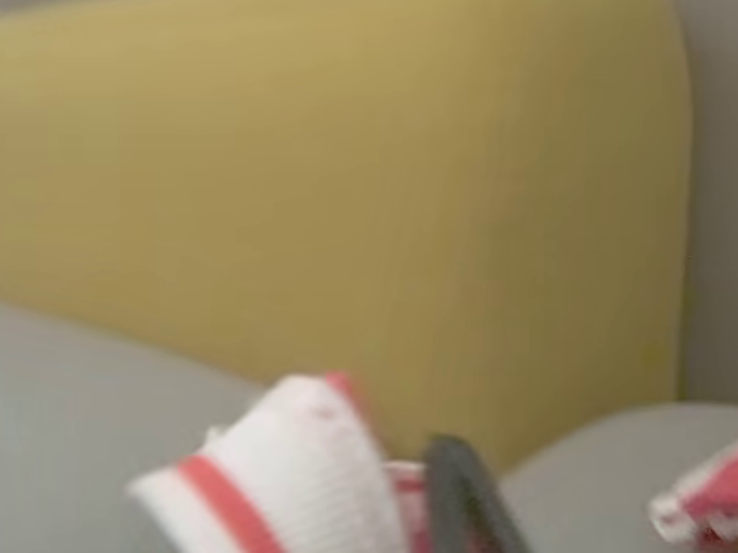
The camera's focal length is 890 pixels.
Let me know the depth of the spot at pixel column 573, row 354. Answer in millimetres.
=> That's 704 millimetres.
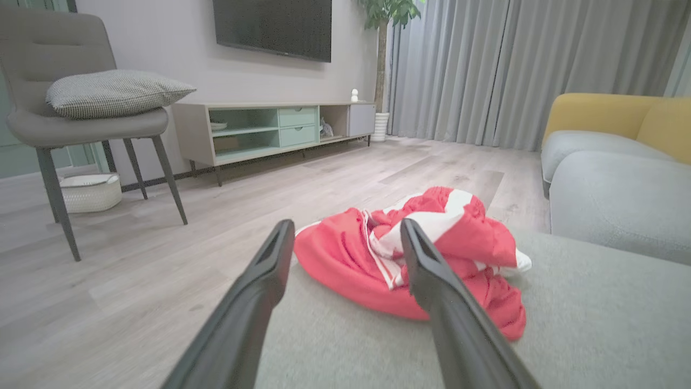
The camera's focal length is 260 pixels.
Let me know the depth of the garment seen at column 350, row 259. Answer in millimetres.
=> That's 279 millimetres.
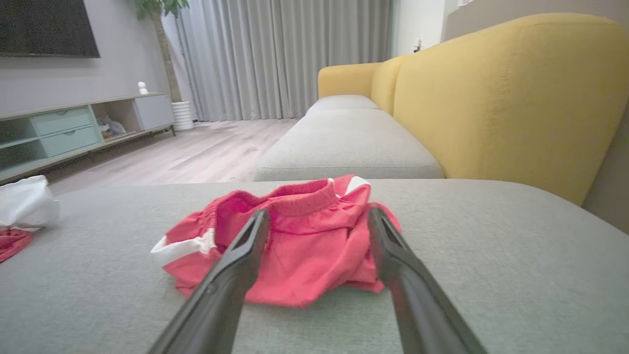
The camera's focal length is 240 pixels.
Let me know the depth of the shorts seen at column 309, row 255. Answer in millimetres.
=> That's 224 millimetres.
